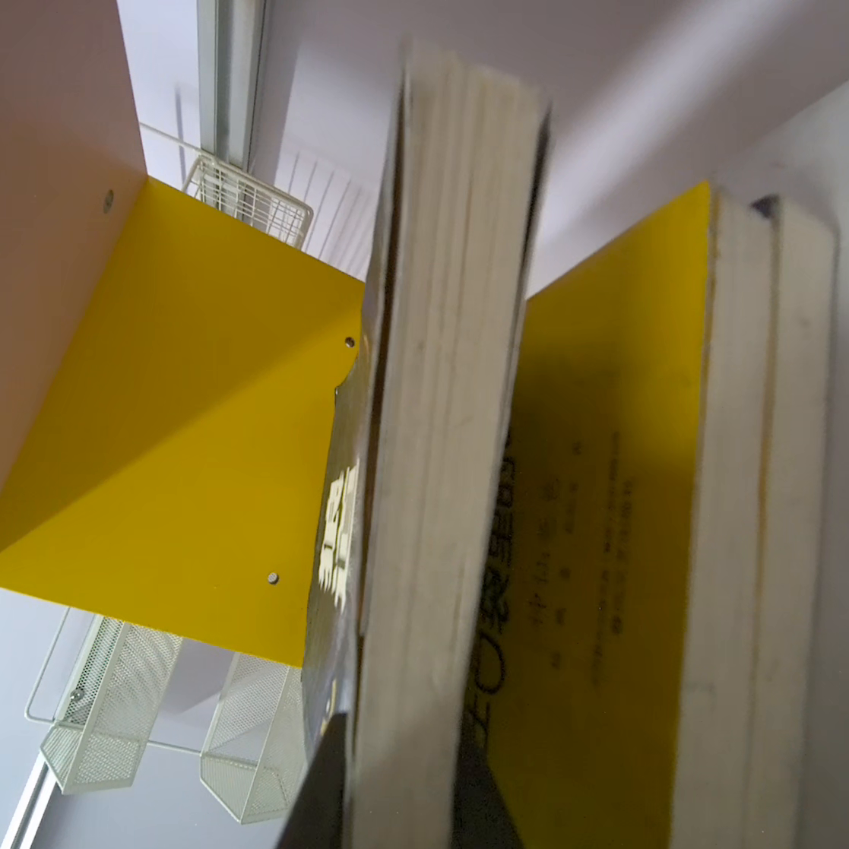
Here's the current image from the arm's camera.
Is the gripper going to be short of the yellow book located at <603, 514> even after moving 0.01 m in the direction it points? (yes/no)
yes
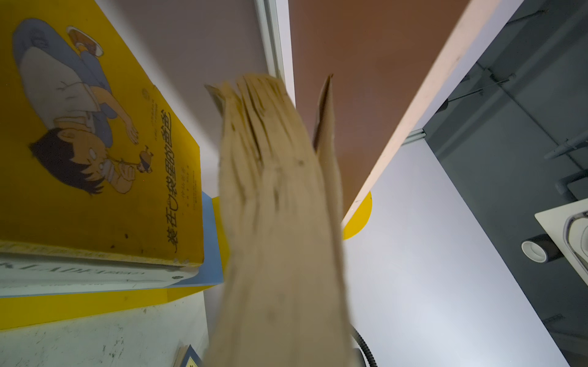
Is the gripper going to be short of the white book located at <80, 272> even after moving 0.07 m in the direction it points? (yes/no)
no
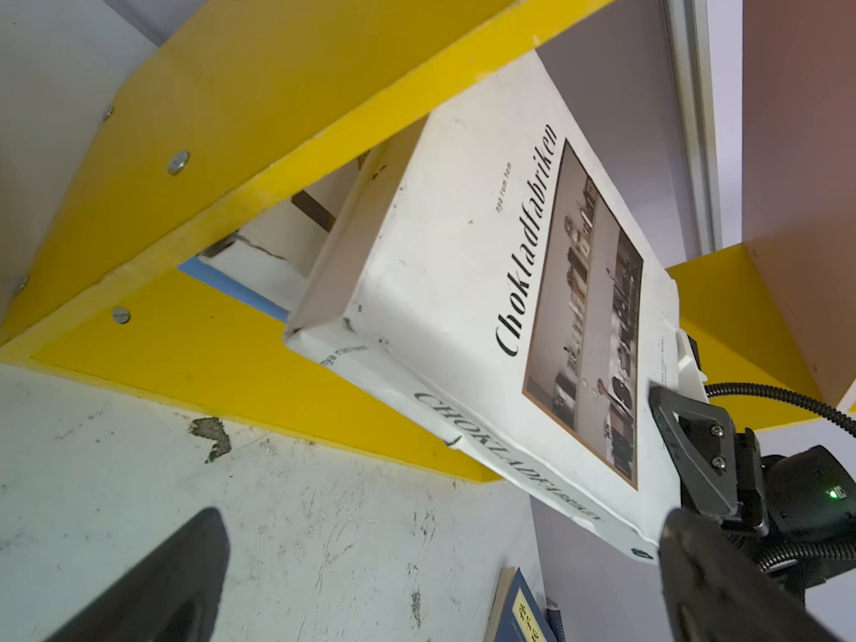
Is the gripper going to be short of the large white photo-cover book located at <478, 283> even after moving 0.17 m in the direction it points? (yes/no)
no
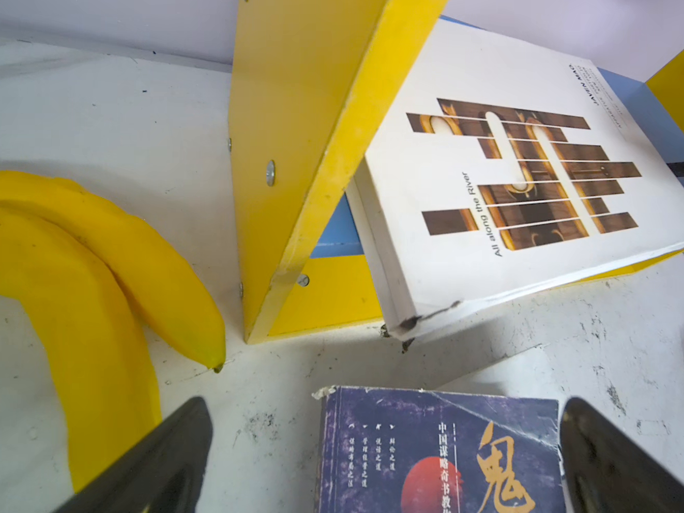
Is the gripper going to be short of the dark old-man portrait book located at <438, 464> even after moving 0.08 m in the direction it points? (yes/no)
no
